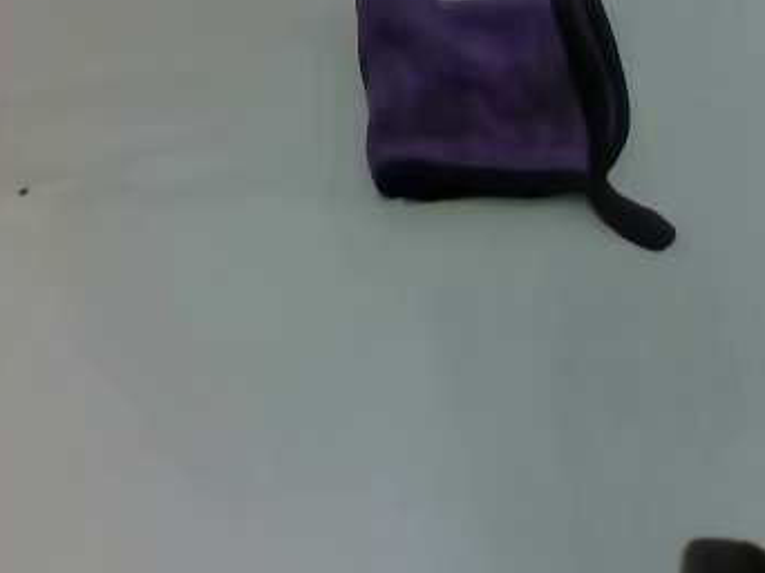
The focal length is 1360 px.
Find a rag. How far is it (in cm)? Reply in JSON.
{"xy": [484, 92], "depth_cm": 59.8}
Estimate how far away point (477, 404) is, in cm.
52.6
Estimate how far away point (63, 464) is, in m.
0.513
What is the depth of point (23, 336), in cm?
54.4
